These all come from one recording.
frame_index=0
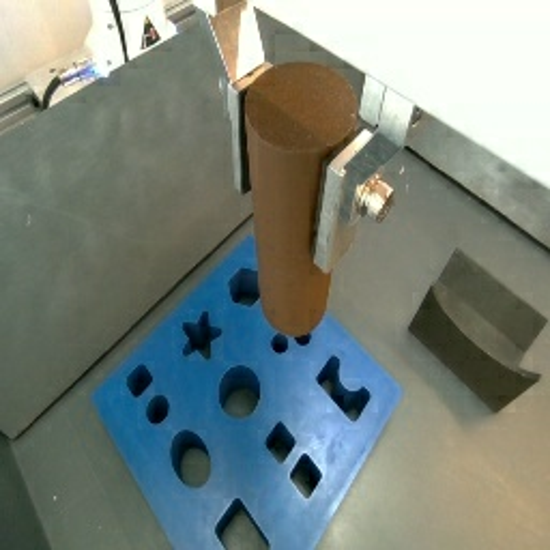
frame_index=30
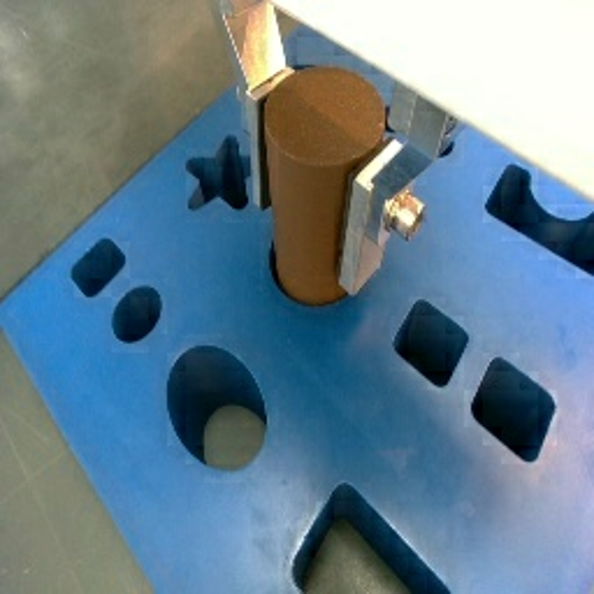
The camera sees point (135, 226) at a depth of 183 mm.
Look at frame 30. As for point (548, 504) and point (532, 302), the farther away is point (532, 302).
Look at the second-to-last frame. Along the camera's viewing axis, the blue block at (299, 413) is 334 mm out.
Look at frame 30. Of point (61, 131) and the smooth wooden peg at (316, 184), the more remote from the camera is point (61, 131).
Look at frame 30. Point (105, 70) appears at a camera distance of 246 mm.
